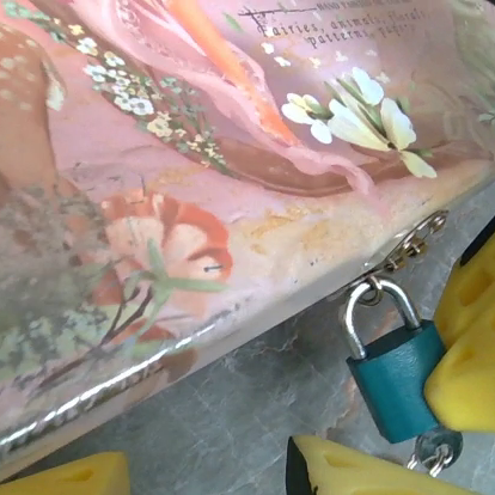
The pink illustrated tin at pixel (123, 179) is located 5.7 centimetres from the end effector's fingertips.
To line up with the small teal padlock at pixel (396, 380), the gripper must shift right.
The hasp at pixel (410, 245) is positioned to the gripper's right.
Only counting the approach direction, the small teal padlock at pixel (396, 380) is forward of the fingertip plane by 2.9 centimetres.
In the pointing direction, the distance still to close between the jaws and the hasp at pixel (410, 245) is 2.8 centimetres.
